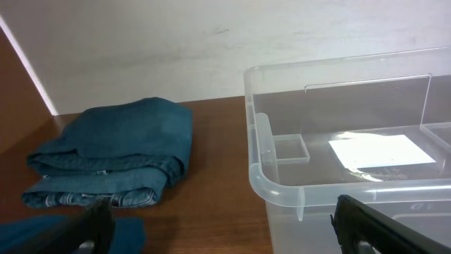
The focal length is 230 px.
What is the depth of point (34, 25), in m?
0.556
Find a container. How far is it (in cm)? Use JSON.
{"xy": [348, 115], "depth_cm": 39.8}
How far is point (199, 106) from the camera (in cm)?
59.7
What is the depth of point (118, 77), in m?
0.612
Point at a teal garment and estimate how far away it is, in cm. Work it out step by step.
Pixel: (116, 157)
Opposite edges: (33, 152), (189, 152)
Size in pixels = 189 - 33 = 156 px
Real size ~ 26.0 cm
Distance = focal length * real size / size in pixels = 230 * 26.0 / 156 = 38.3 cm
